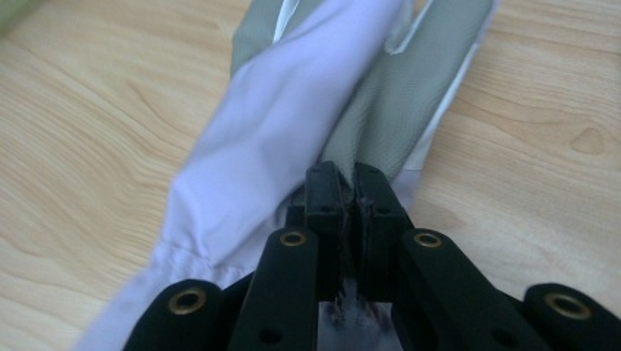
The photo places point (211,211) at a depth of 11.1cm.
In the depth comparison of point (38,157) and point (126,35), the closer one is point (38,157).
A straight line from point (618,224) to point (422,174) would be 7.4cm long.
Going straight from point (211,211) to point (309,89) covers 5.7cm.
